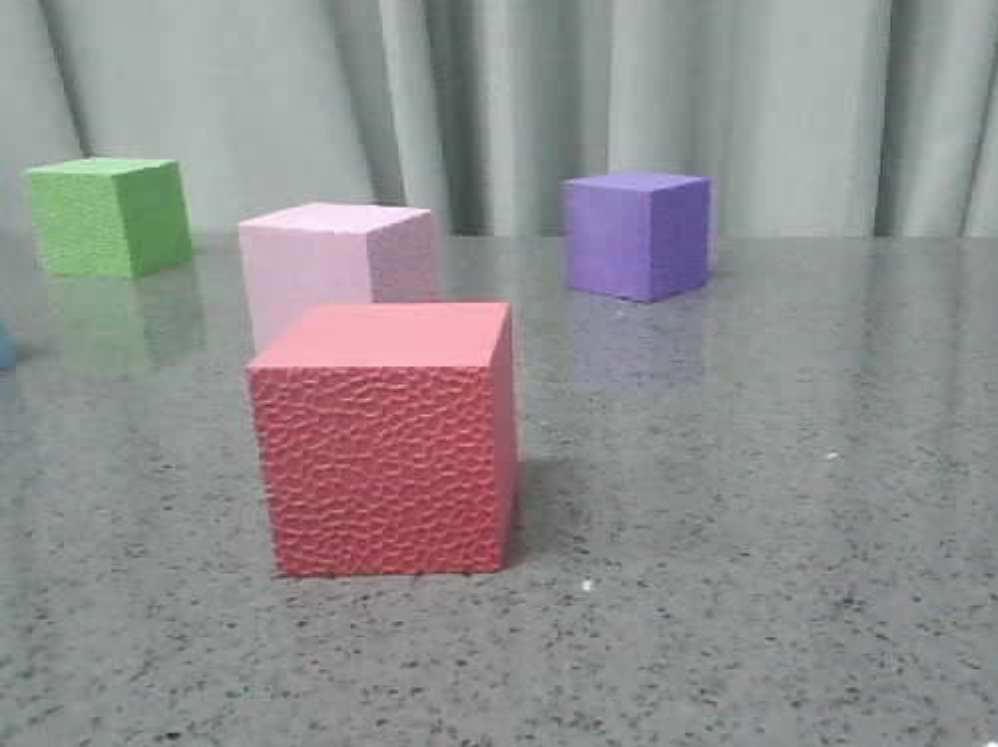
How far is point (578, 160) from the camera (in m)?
0.774
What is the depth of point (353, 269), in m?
0.407
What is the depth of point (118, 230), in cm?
56.1
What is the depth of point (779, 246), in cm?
71.0
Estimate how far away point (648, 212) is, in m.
0.511
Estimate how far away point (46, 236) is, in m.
0.572
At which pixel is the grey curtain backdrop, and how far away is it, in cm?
(801, 118), 67.6 cm
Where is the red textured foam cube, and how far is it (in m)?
(389, 431), 0.249 m
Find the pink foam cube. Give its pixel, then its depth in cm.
(323, 253), 40.9 cm
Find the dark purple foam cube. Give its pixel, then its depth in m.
(644, 238), 0.518 m
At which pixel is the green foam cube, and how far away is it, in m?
(92, 218), 0.561 m
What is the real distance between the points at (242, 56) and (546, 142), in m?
0.209
